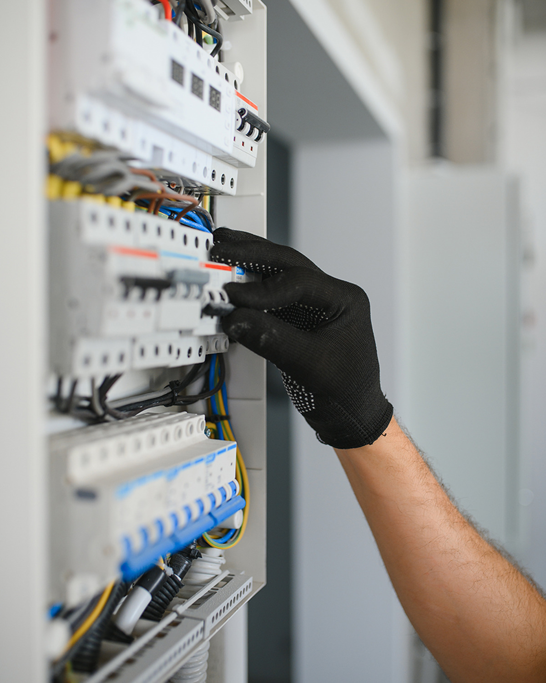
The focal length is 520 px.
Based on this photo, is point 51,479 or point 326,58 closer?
point 51,479

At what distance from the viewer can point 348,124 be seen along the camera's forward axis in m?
1.63

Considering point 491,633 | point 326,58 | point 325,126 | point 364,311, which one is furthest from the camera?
point 325,126

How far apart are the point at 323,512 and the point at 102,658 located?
149 centimetres

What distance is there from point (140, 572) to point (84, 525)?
199 mm

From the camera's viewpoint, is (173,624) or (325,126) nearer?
(173,624)

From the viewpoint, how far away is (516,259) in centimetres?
181

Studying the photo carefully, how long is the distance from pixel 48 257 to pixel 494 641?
78cm

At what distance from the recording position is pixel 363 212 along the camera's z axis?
1.81 m

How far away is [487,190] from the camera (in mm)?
1834

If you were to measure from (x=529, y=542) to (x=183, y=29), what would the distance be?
3.31 meters

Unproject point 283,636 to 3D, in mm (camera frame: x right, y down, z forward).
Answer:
(38, 1090, 1928)

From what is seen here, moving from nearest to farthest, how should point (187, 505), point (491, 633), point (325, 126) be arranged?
point (187, 505), point (491, 633), point (325, 126)

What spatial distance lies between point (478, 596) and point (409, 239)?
144cm

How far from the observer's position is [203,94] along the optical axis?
17.8 inches

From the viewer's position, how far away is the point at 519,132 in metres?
3.09

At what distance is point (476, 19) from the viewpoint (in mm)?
2766

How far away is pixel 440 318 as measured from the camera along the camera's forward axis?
6.32ft

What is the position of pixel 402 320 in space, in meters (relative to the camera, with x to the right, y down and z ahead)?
(0.47, -0.07, 1.88)

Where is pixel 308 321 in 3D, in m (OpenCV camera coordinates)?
(0.04, -0.02, 0.62)

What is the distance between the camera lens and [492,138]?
267 cm

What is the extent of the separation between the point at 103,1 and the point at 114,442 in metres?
0.31

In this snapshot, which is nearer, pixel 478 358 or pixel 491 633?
pixel 491 633
